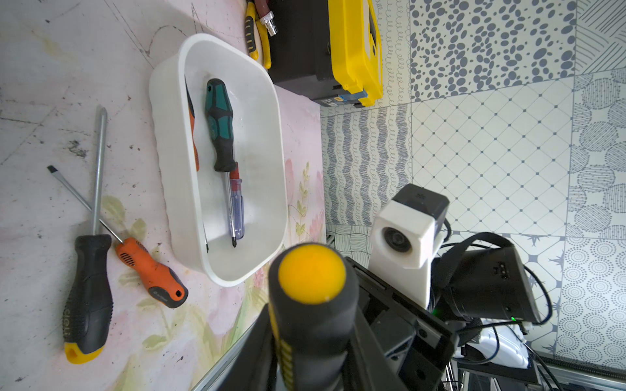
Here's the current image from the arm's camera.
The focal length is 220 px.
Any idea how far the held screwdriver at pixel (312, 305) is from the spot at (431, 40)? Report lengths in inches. 30.3 inches
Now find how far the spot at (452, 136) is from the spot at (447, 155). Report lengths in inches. 1.9 inches
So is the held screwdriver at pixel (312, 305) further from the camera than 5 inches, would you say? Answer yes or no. No
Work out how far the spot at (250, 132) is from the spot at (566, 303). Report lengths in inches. 33.5 inches
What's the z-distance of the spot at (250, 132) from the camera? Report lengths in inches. 13.7 inches
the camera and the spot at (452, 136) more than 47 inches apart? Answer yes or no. No
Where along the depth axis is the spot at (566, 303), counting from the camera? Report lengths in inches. 21.8 inches
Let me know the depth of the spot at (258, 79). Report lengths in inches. 11.9 inches
